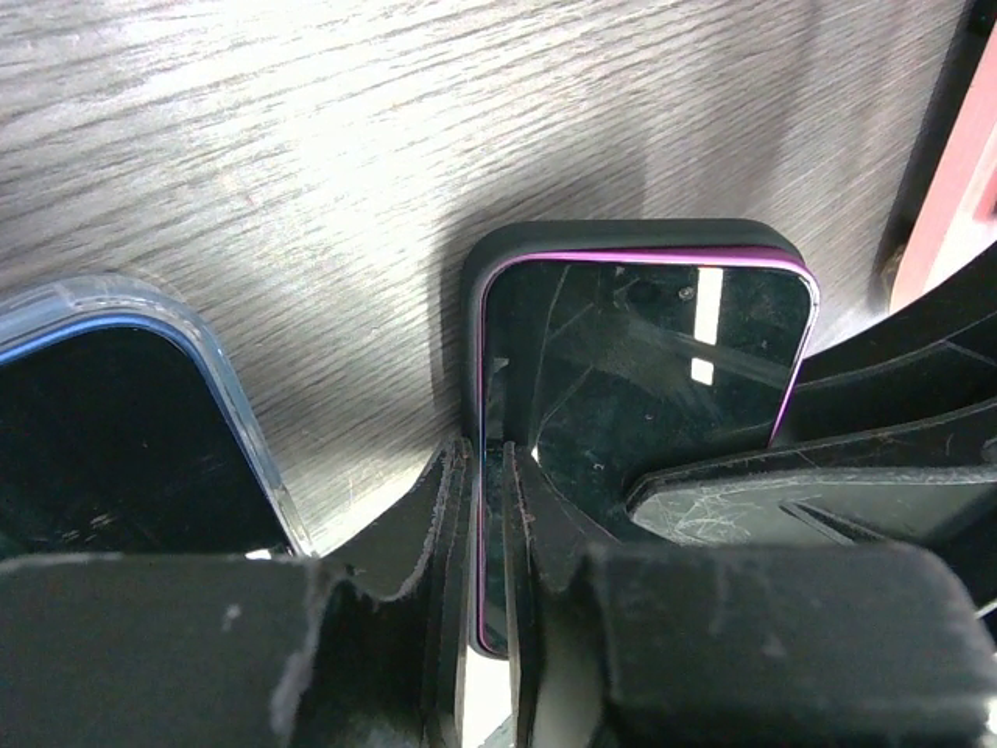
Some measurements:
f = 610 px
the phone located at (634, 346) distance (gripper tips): 1.7 inches.
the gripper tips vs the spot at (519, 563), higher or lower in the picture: Higher.
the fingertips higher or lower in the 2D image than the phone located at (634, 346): Lower.
